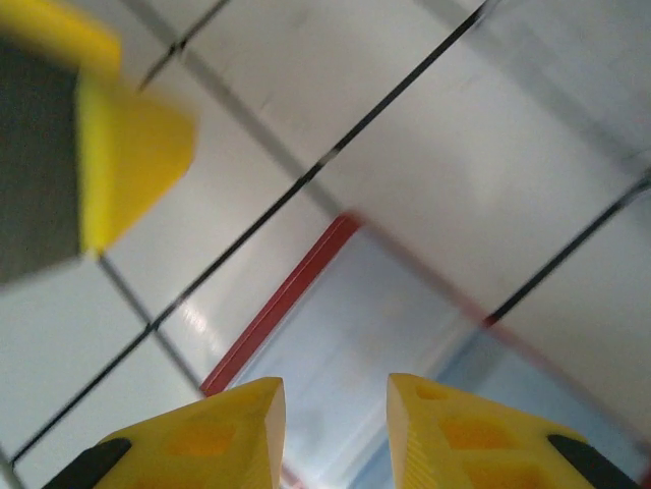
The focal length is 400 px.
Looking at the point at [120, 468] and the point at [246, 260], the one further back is the point at [246, 260].
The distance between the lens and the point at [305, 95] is 18.8 centimeters.
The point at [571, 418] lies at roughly 15.3 centimeters from the camera.
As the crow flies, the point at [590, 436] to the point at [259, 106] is 19.6 centimeters.
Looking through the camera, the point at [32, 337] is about 19.9 centimeters away.
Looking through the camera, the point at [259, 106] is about 19.2 centimeters away.
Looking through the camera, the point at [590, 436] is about 15.1 centimeters away.
